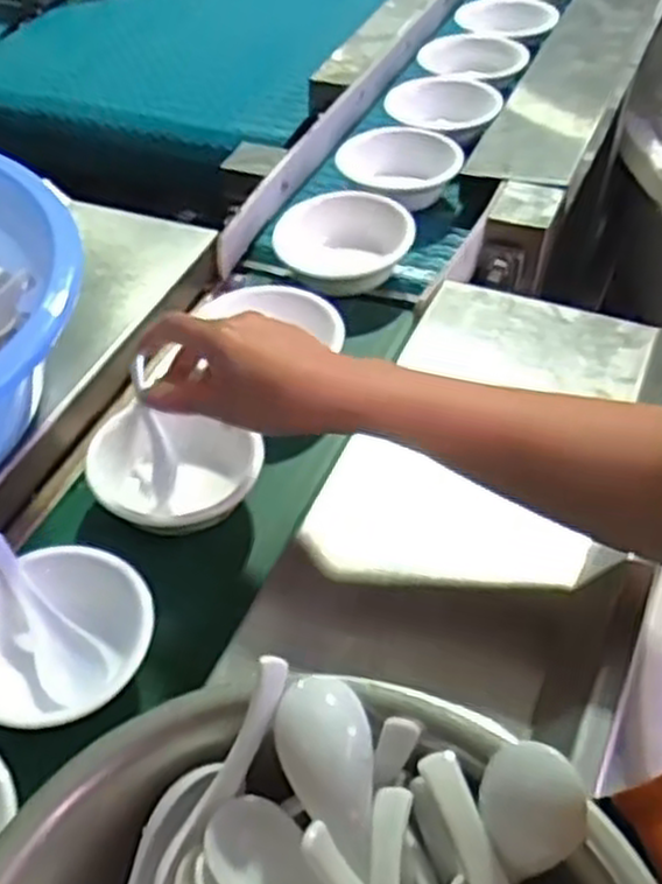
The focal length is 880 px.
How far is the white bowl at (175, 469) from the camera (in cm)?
59.2
